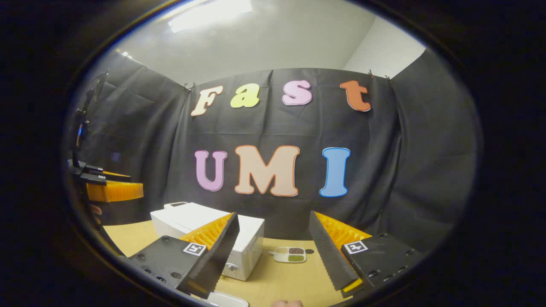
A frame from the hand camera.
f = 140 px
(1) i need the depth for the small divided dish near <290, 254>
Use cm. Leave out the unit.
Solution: 51.9
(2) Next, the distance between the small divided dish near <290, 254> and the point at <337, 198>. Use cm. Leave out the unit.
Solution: 43.3
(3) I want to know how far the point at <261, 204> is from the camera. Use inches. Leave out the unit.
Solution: 29.4
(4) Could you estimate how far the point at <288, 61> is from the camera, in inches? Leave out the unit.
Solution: 56.6
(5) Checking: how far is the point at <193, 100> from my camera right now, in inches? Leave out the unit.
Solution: 36.9
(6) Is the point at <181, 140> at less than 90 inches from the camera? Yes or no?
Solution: Yes
